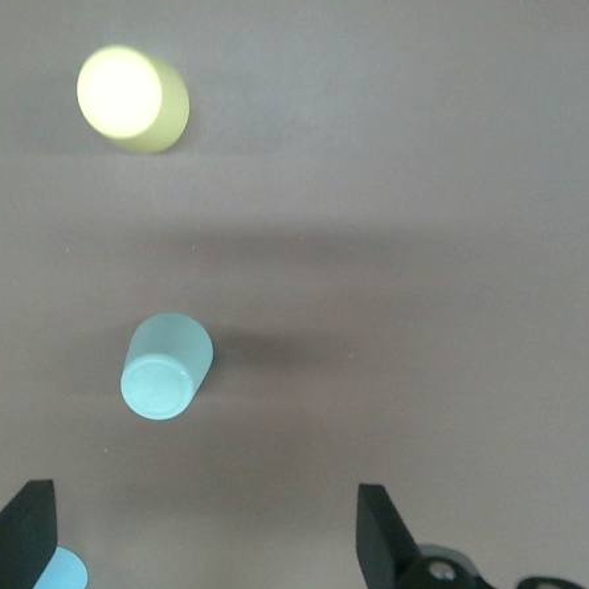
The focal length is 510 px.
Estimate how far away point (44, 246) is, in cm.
45.1
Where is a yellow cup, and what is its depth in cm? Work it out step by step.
Pixel: (133, 98)
Edge pixels: (111, 141), (153, 57)
Apparent size = √((153 − 111)² + (141 − 57)²) = 94 px
Actual size ≈ 6.1 cm
Distance from the camera = focal length × actual size / apparent size = 510 × 6.1 / 94 = 33.1 cm
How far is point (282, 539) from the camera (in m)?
0.533
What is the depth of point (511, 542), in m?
0.529
